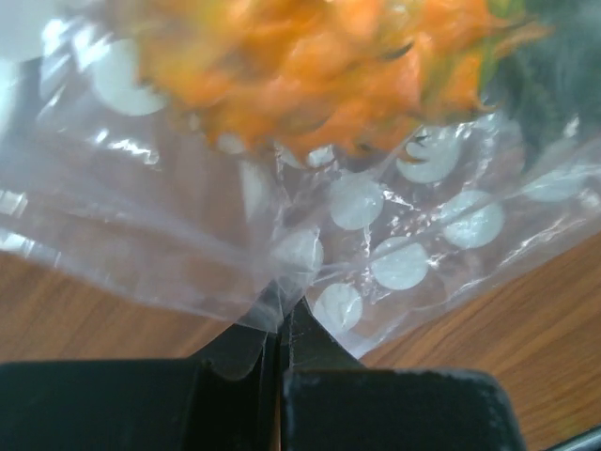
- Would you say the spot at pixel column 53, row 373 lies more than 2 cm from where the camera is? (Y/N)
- Y
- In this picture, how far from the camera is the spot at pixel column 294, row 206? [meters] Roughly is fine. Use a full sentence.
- The distance between the lens and the spot at pixel column 294, row 206 is 0.19 m.
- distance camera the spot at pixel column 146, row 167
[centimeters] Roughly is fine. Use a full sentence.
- From the viewpoint of this photo, the spot at pixel column 146, row 167 is 19 cm away.
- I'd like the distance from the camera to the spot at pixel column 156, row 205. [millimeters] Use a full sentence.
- Along the camera's viewing axis, the spot at pixel column 156, row 205 is 197 mm out.
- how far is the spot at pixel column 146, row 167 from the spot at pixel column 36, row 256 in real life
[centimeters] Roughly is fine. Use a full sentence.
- The straight-line distance between the spot at pixel column 36, row 256 and the spot at pixel column 146, row 167 is 10 cm.
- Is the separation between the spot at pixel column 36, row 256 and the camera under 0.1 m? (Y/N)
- N
